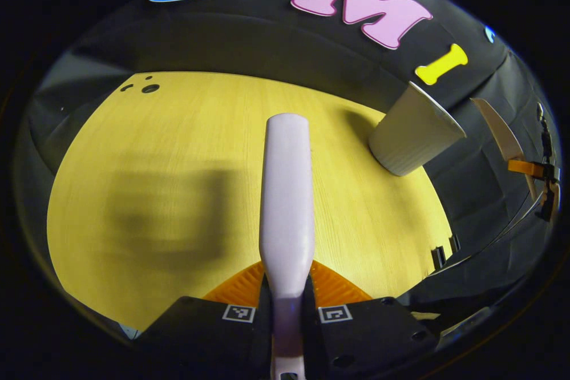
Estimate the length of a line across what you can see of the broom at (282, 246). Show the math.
Real size ≈ 3.3 cm
Edge pixels: (259, 246), (314, 246)
Apparent size = 314 - 259 = 55 px
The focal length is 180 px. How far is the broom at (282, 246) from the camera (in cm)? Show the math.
Depth = focal length × real size / apparent size = 180 × 3.3 / 55 = 10.8 cm
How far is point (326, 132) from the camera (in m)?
0.470
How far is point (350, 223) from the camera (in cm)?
33.0
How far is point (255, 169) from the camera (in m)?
0.330
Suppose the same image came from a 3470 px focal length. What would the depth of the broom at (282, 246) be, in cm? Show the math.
Depth = focal length × real size / apparent size = 3470 × 3.3 / 55 = 208.2 cm
